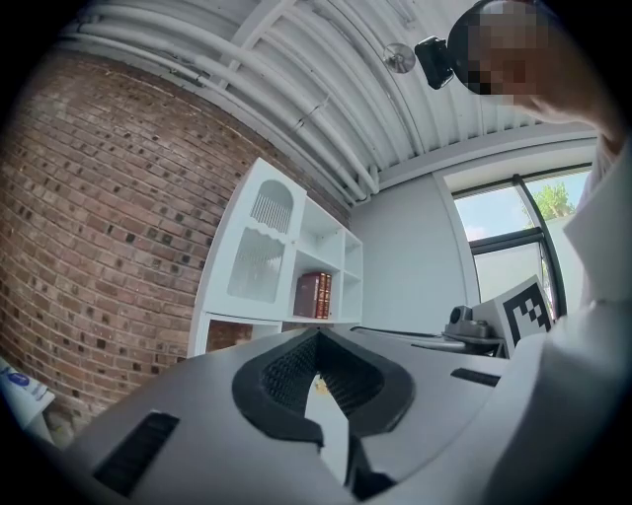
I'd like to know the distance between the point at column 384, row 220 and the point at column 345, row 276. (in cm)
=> Roughly 87.6 cm
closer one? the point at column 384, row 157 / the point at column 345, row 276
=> The point at column 345, row 276
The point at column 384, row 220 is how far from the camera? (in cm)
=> Roughly 150.1 cm
